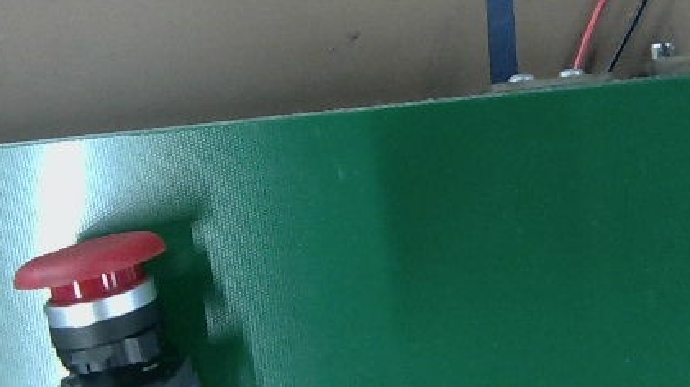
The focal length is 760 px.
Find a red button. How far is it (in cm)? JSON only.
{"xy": [92, 269], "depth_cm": 20.8}
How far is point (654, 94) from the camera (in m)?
0.21
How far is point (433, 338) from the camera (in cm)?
22.1
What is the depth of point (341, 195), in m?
0.22
